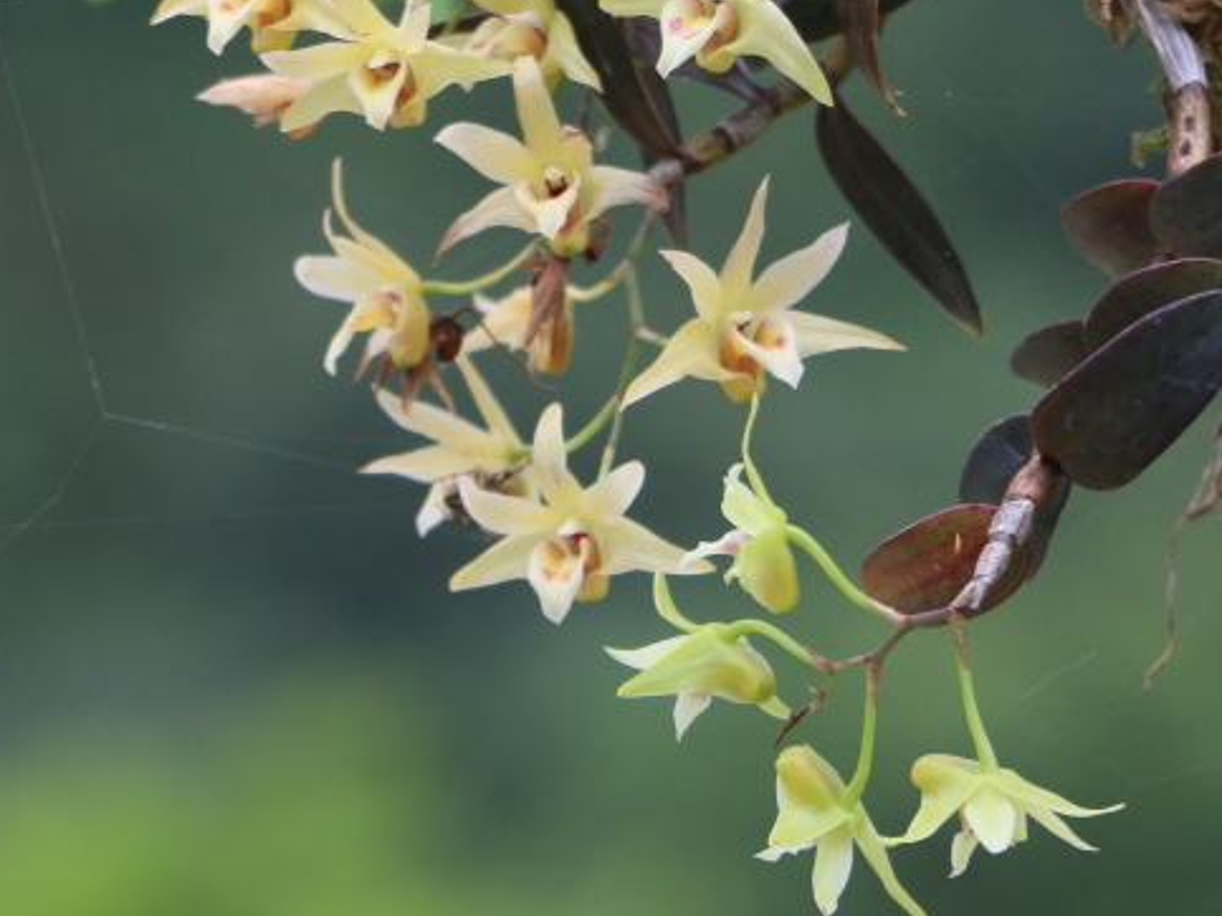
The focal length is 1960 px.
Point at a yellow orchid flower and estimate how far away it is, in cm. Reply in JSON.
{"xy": [755, 317], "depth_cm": 25.6}
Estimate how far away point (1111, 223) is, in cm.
25.4
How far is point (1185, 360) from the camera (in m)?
0.231
